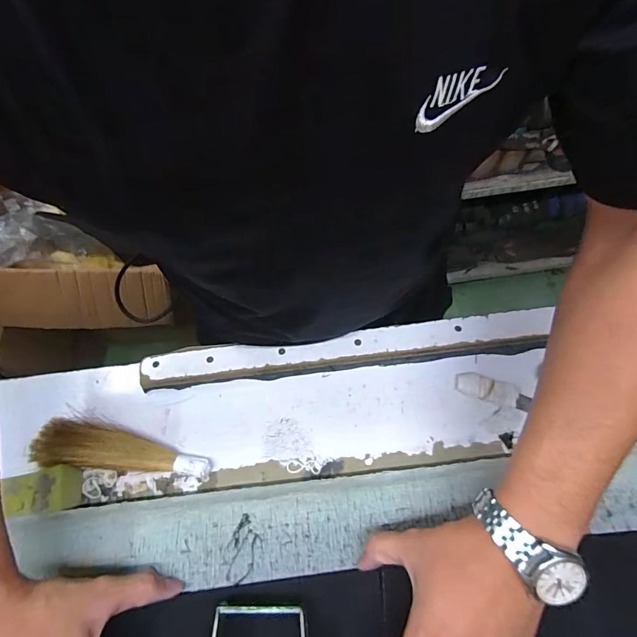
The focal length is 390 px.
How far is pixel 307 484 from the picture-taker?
37.6 centimetres

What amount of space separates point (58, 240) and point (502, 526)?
116.2 centimetres

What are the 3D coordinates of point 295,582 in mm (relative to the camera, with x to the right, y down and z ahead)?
(-20, 226, 332)

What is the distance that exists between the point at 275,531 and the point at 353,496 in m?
0.079

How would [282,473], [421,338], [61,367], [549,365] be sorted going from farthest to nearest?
[61,367]
[421,338]
[282,473]
[549,365]

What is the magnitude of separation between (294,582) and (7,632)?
202 millimetres

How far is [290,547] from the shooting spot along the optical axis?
1.155ft

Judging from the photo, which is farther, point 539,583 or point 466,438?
point 466,438

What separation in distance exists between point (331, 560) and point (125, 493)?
230mm

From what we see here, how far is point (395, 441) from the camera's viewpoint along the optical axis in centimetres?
42.1

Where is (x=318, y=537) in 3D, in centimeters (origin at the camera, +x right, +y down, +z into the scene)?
(0.0, 20.0, 35.4)

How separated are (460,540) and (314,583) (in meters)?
0.133

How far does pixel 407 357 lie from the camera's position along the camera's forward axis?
1.526 ft

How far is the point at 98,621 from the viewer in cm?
29.1

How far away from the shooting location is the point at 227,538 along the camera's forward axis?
359 mm

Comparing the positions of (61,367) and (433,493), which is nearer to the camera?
(433,493)

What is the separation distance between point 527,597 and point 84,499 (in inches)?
16.46

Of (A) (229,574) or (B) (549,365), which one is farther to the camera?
(A) (229,574)

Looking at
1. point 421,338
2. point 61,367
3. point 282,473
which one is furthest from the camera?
point 61,367

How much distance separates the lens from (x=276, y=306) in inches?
13.16

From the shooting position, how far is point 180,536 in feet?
1.188

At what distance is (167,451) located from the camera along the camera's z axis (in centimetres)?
41.3

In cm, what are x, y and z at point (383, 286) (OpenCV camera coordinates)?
(5.4, -2.6, 32.4)
